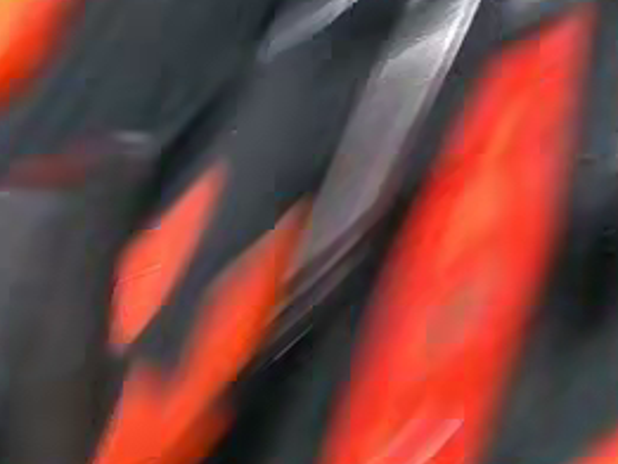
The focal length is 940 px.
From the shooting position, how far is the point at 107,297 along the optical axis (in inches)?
3.48

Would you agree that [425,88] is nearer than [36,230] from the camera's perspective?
No

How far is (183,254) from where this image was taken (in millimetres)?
149

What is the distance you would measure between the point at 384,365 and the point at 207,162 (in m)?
0.045

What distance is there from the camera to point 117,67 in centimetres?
16.5

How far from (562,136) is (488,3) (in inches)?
1.22

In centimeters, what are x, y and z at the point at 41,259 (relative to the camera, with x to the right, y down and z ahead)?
(-2.0, 0.2, 7.2)

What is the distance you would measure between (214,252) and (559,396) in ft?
0.184

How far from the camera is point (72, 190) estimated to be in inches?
3.14

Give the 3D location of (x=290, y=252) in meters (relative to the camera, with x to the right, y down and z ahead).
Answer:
(-0.003, 0.003, 0.149)

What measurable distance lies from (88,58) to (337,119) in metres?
0.046

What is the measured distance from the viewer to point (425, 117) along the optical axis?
0.516 feet

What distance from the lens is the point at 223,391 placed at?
140mm

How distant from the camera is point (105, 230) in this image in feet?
0.278

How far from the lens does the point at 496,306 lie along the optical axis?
0.143 meters

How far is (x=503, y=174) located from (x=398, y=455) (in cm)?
4.7

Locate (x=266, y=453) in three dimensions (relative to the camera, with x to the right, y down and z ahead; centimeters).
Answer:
(-0.6, 3.1, 13.7)

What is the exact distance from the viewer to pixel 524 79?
155mm

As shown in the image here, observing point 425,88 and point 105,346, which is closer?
point 105,346

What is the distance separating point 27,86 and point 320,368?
0.237 feet
